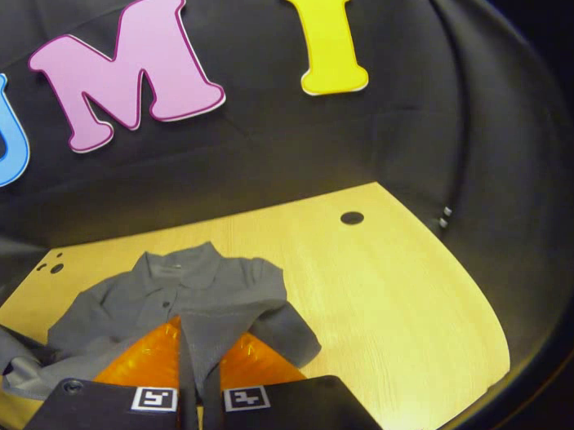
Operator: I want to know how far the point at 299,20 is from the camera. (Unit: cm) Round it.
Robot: 39
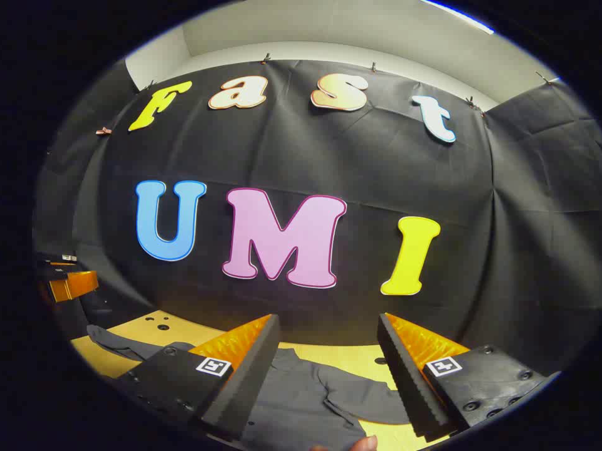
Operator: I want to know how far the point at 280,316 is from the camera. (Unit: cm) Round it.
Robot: 63
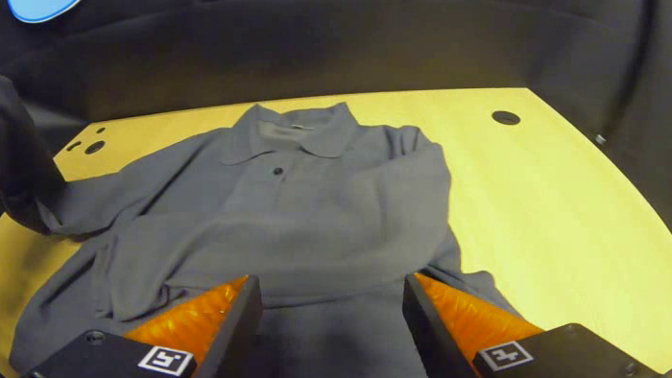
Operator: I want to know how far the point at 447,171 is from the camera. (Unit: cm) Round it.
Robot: 35
